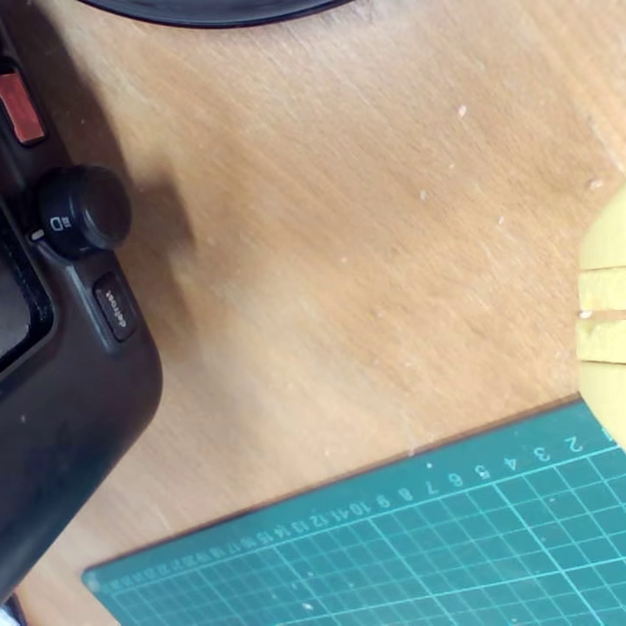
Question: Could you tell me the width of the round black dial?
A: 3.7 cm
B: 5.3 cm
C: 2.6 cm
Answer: A

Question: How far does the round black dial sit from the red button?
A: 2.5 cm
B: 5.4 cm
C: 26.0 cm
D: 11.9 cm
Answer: B

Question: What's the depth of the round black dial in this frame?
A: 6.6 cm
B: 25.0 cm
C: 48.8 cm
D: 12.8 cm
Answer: B

